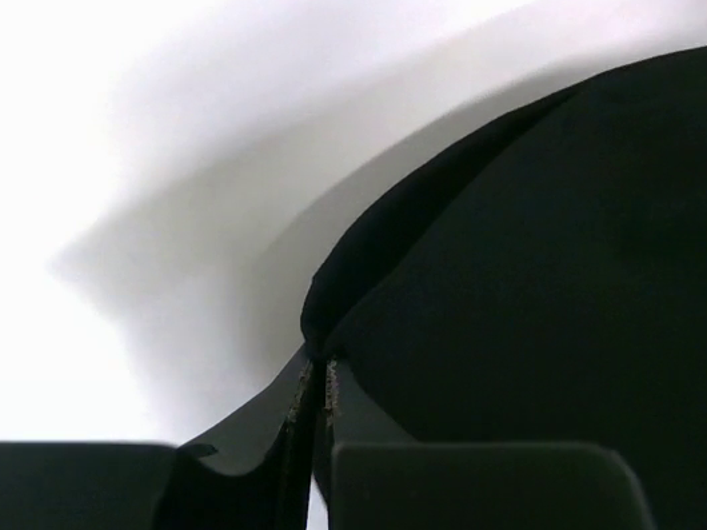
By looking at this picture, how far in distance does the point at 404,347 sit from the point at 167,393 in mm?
99

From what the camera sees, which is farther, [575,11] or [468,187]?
[575,11]

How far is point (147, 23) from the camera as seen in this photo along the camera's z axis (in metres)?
0.194

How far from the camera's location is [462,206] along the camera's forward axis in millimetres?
184

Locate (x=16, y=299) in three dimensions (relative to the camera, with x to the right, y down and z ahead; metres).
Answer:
(-0.122, 0.012, 0.185)

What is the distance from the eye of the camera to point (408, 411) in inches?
7.10

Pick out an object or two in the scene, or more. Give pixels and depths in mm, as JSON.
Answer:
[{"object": "black fabric", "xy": [556, 271], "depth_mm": 206}]

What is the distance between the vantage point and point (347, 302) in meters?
0.164

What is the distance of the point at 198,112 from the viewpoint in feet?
0.665

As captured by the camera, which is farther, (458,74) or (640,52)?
(640,52)

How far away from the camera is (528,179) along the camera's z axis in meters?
0.196

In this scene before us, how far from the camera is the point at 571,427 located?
21.4 centimetres

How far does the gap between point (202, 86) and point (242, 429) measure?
6.22 inches

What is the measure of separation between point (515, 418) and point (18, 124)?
211mm

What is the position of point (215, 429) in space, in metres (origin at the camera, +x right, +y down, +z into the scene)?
(-0.022, 0.027, 0.083)

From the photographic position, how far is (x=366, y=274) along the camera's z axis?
16.7 cm

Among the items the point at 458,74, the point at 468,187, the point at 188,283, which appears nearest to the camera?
the point at 468,187

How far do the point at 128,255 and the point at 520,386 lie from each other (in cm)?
15.8
